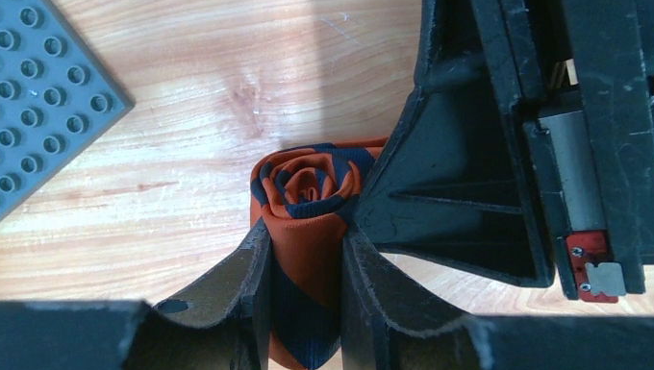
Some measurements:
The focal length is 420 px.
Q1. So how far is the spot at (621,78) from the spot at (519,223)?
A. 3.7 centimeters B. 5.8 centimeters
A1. B

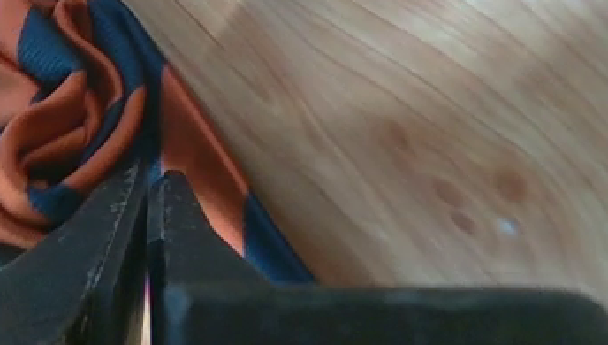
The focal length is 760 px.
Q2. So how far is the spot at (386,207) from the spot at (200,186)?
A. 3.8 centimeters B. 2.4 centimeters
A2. A

